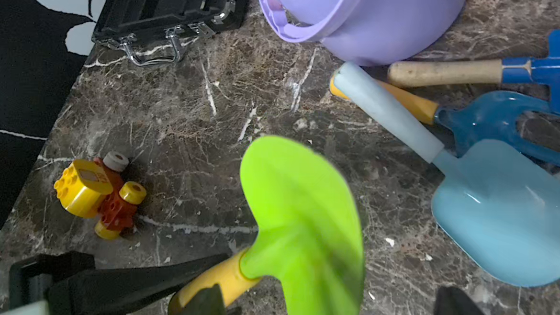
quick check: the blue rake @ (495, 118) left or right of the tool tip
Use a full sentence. To bring the tool in line with the blue rake @ (495, 118), nudge it right.
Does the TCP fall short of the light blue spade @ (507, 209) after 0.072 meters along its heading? yes
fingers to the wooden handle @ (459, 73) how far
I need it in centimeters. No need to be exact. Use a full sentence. From the end effector fingertips to the wooden handle @ (459, 73) it is 21 centimeters.
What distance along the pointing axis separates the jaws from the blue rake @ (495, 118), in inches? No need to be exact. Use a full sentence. In the gripper's forward direction, the gap from the tips to the blue rake @ (495, 118) measures 6 inches.
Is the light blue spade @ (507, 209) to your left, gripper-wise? no
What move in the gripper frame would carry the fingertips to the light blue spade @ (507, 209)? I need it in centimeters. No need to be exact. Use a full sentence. The hand-frame displacement from the fingertips to the light blue spade @ (507, 209) is 13 centimeters right, 7 centimeters down and 11 centimeters forward.
